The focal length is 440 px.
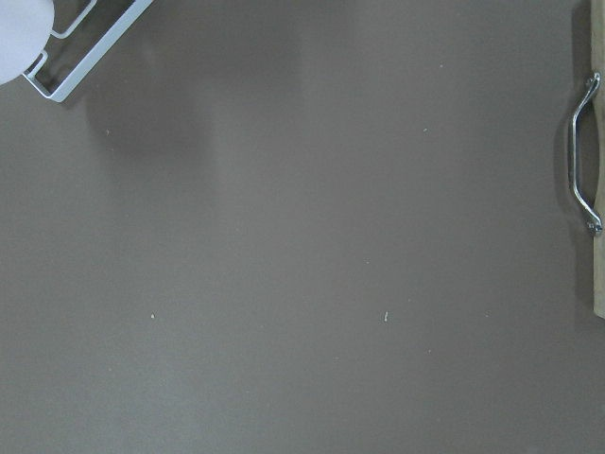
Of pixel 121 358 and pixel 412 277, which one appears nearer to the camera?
pixel 412 277

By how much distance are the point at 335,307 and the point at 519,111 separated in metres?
0.203

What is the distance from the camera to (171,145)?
0.351 m

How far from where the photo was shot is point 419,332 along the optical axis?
341mm

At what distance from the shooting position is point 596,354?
330 millimetres

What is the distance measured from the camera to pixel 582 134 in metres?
0.322

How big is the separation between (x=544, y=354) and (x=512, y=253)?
81 millimetres

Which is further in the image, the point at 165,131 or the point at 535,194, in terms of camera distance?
the point at 165,131

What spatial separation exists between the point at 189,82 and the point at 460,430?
34.5cm

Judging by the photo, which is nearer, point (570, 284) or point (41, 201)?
point (570, 284)

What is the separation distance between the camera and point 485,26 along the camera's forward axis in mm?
325

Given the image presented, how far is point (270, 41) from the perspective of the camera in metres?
0.340

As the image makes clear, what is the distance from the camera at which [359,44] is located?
334 millimetres

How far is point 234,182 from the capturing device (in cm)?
34.8

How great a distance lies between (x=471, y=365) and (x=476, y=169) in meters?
0.150

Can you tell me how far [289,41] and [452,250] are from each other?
203mm

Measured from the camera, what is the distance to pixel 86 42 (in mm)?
351

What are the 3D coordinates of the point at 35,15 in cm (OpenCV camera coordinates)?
(-15.6, -12.5, 25.5)

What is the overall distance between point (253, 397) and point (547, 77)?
0.333 meters

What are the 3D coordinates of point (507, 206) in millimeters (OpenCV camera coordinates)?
(153, -17, 330)

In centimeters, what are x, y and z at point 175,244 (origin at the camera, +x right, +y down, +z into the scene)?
(-10.3, 1.2, 35.5)
